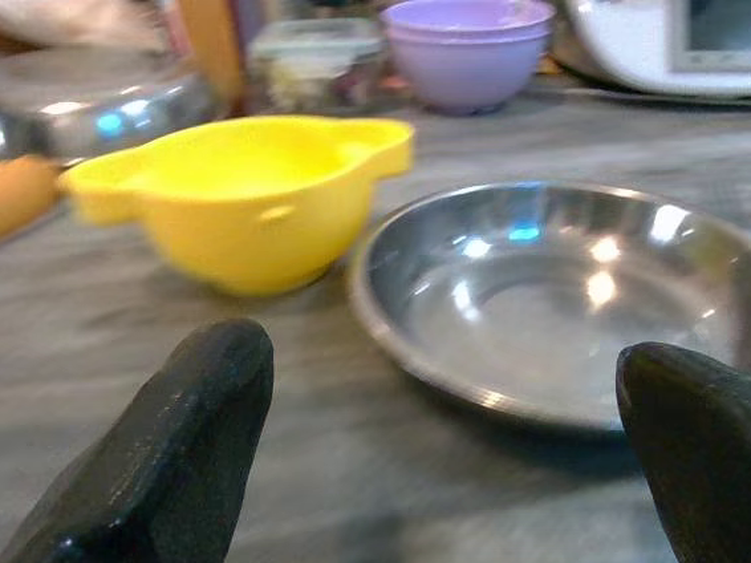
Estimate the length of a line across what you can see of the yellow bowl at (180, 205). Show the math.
Physical size ≈ 12.0 cm
Endpoints: (76, 205), (369, 205)
Size in the image = 369 − 76 = 293 px
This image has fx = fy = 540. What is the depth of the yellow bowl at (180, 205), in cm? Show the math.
Distance from the camera = focal length × physical size / size in the image = 540 × 12.0 / 293 = 22.1 cm
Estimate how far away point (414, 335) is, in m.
0.21
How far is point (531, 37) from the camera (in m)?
0.43
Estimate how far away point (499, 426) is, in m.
0.19
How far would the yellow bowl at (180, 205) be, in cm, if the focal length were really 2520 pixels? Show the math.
Distance from the camera = focal length × physical size / size in the image = 2520 × 12.0 / 293 = 103.2 cm
